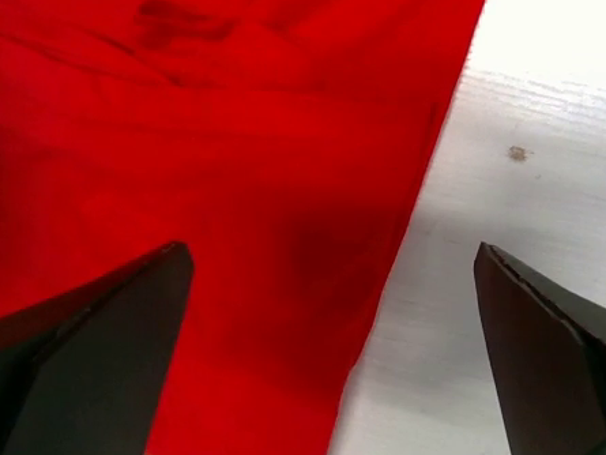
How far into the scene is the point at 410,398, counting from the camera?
About 22.4 centimetres.

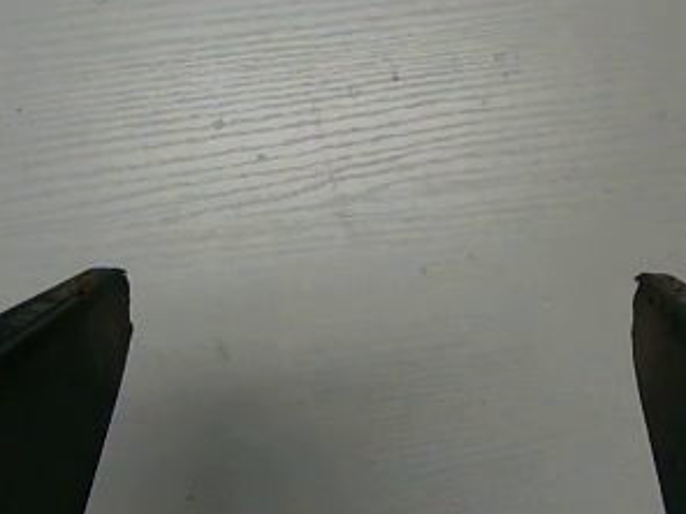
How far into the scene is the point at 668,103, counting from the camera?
About 35.1 centimetres.

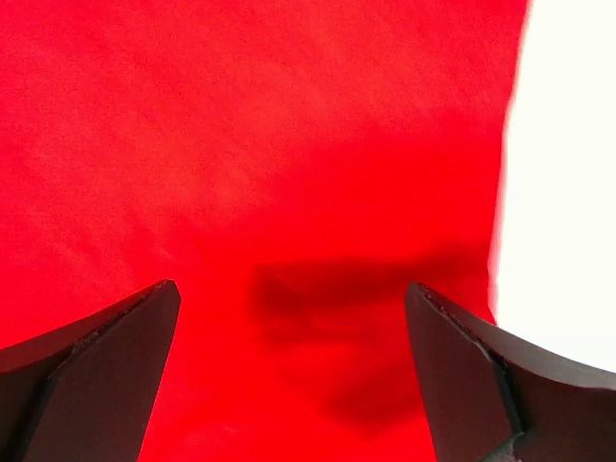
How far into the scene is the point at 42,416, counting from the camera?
About 7.4 centimetres.

